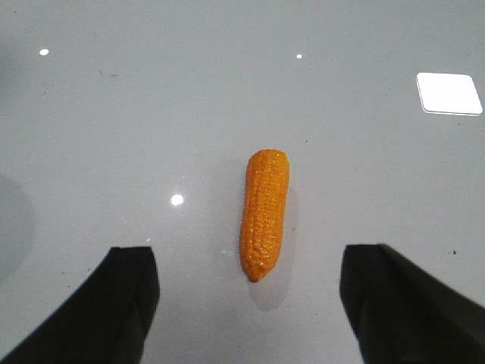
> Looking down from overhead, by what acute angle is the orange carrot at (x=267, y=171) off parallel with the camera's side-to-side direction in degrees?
85
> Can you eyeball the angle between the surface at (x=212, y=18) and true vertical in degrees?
90
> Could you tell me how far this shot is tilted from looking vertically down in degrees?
34
